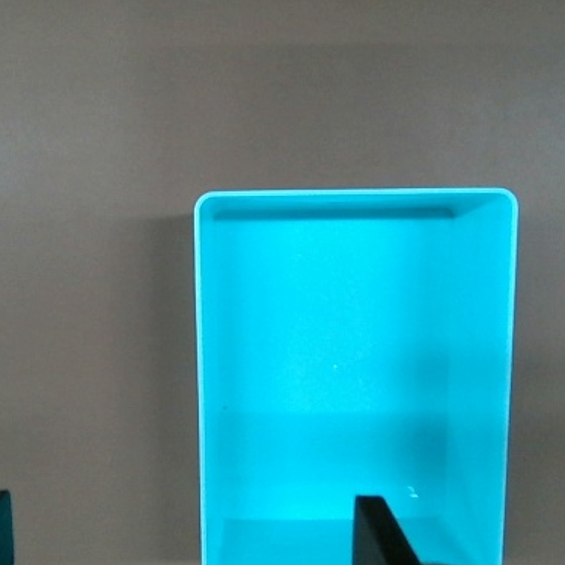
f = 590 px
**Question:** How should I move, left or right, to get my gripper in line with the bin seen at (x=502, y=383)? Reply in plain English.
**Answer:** Relative to my fingers, the bin seen at (x=502, y=383) is on my right.

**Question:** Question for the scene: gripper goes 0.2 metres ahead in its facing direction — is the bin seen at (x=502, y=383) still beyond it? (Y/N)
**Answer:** Y.

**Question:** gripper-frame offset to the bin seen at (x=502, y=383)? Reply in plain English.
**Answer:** The TCP reaches the bin seen at (x=502, y=383) after a tool-frame translation of 0.228 metres to the right, 0.042 metres down and 0.282 metres forward.

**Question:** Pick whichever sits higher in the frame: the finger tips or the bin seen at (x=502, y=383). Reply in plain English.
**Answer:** The bin seen at (x=502, y=383) is higher in the frame.

